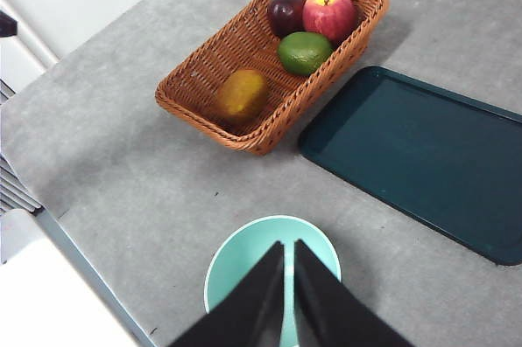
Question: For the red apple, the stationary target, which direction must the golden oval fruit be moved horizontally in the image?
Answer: Right

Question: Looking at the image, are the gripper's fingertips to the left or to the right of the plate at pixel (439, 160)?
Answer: Left

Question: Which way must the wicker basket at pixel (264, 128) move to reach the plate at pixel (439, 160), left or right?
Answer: Right

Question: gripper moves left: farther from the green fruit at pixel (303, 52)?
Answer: Yes

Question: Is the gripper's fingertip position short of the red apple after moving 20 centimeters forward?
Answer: Yes

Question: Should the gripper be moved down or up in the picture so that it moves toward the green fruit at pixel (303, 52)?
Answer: Up

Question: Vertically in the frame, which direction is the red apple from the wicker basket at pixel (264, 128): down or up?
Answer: Up

